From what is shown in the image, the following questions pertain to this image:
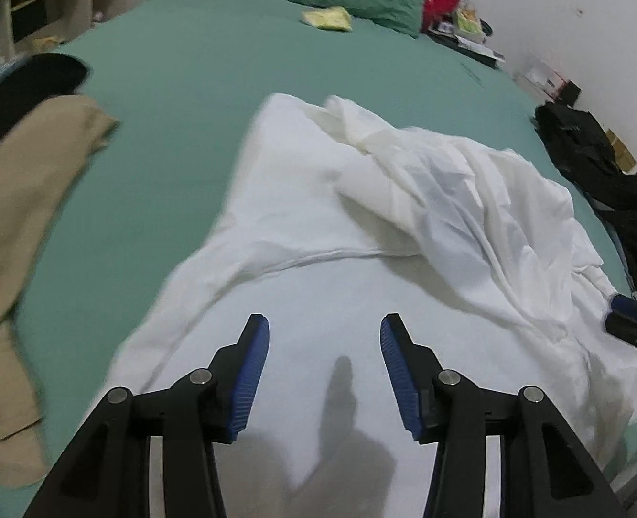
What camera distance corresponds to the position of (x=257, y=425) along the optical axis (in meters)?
0.121

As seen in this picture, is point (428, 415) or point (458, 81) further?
point (458, 81)

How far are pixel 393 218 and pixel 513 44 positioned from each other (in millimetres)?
2240

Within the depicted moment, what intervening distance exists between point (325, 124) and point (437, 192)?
13.2 centimetres

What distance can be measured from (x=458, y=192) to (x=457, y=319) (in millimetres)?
108

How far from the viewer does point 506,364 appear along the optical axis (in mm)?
167

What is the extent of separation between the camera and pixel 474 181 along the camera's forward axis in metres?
0.243

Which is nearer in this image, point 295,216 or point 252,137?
point 295,216

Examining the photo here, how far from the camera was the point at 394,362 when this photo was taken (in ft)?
0.313

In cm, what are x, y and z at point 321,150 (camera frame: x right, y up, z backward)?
(0.3, 9.2, -23.9)

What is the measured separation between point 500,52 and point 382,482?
2336 millimetres

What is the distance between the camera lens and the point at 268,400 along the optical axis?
0.424 feet

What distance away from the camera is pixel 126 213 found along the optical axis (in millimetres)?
176

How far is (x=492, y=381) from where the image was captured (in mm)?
158

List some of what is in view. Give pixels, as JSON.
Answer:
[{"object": "black garment", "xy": [615, 189]}, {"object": "tan garment", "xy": [8, 237]}]

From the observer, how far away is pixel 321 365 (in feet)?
0.478

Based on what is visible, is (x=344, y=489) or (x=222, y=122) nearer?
(x=344, y=489)

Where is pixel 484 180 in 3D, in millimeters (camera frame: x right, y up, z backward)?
(156, 73, -239)
